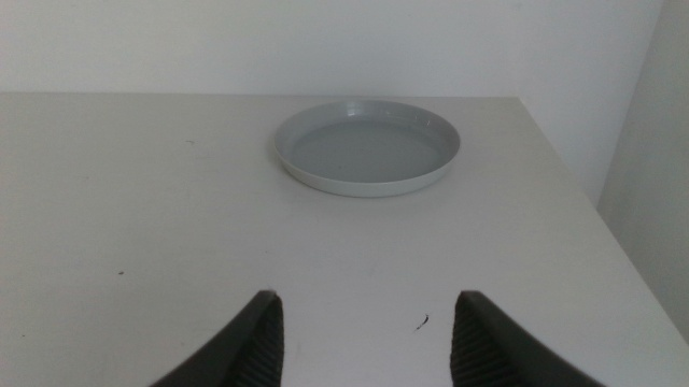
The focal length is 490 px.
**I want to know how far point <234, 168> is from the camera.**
47.7 centimeters

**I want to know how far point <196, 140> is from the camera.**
52.9 centimeters

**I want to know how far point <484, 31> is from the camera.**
58.5 centimeters

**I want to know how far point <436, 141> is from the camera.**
51.2 centimeters

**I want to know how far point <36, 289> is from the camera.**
33.2 centimeters

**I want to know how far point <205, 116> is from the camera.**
58.5 centimeters

